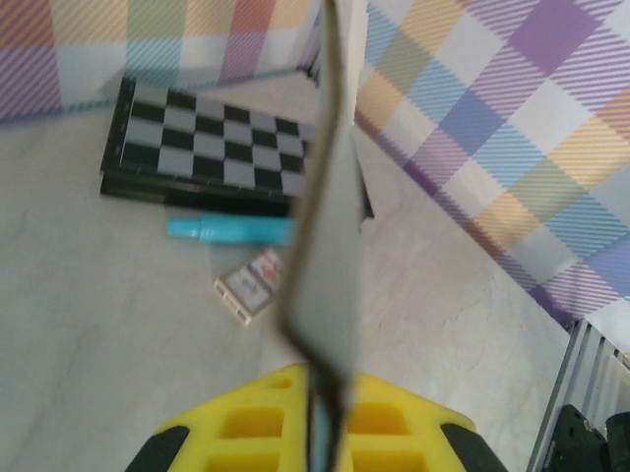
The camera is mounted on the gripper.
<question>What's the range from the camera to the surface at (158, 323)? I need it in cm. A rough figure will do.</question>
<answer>Somewhere near 39 cm.</answer>
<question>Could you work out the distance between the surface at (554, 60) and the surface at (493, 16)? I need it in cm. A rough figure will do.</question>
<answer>Just about 12 cm.</answer>
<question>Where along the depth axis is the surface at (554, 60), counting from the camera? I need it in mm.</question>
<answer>Roughly 588 mm from the viewpoint.</answer>
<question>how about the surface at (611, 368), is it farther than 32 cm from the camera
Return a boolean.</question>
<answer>True</answer>
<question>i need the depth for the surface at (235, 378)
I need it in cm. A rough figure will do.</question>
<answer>About 39 cm from the camera.</answer>
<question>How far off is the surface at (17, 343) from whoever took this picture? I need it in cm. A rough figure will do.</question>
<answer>Estimated at 33 cm.</answer>
